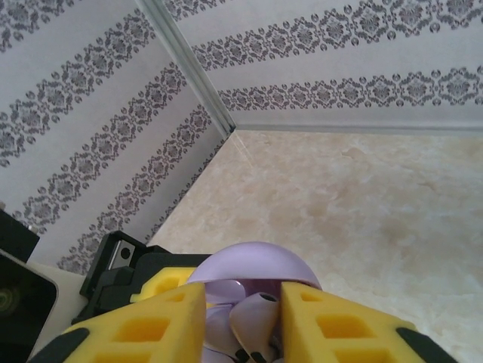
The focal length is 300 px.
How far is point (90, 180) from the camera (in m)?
0.646
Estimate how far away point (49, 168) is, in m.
0.584
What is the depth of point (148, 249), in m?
0.171
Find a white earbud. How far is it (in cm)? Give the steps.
Location: (253, 317)
Endpoints: (232, 327), (273, 327)
Size in pixels = 273 - 232 = 41 px
Actual size: about 1.3 cm
Depth = focal length * actual size / size in pixels = 300 * 1.3 / 41 = 9.5 cm
